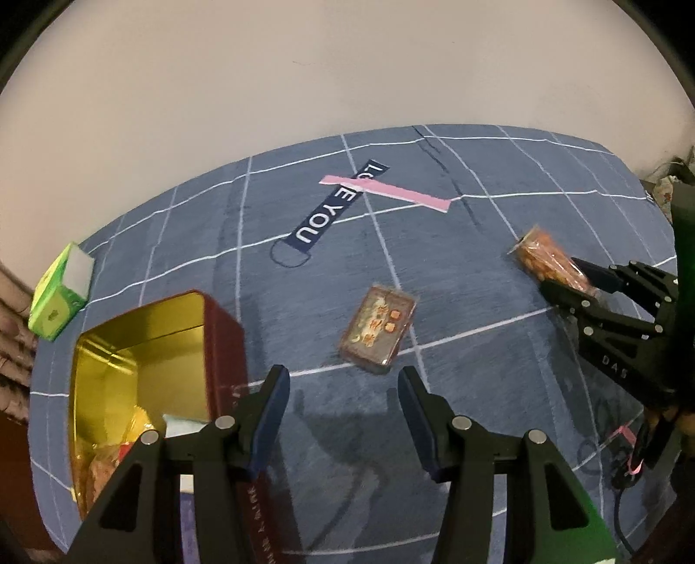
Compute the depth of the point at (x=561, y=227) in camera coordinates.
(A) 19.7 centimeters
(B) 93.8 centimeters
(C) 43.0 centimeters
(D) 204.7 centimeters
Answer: (A) 19.7 centimeters
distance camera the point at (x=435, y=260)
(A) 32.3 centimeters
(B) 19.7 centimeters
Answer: (B) 19.7 centimeters
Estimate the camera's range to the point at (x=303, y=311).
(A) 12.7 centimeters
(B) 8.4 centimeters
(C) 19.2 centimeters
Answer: (C) 19.2 centimeters
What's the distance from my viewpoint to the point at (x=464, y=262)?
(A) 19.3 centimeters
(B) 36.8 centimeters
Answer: (A) 19.3 centimeters
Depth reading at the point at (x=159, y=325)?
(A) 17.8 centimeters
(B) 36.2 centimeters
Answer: (A) 17.8 centimeters
